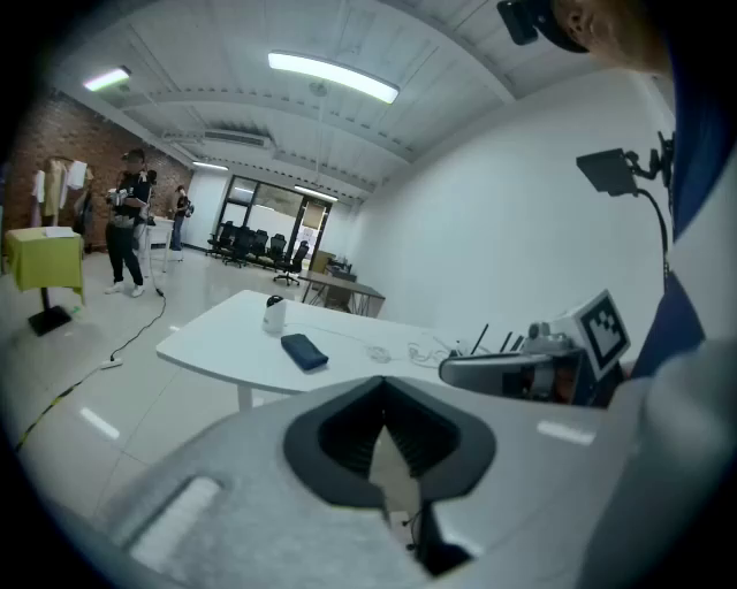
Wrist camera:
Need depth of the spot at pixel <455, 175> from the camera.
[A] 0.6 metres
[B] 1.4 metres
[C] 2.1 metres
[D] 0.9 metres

B

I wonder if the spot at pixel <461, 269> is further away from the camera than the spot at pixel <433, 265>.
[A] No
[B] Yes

A

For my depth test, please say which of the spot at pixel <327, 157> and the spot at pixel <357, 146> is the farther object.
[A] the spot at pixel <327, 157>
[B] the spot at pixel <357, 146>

A

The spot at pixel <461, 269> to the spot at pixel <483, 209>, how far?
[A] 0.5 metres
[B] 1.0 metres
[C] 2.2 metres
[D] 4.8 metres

A

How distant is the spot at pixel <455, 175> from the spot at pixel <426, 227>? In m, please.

0.6 metres

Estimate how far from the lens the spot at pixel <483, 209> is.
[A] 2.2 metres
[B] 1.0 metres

B

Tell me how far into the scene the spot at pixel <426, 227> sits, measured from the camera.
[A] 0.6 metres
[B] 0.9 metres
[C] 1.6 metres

C

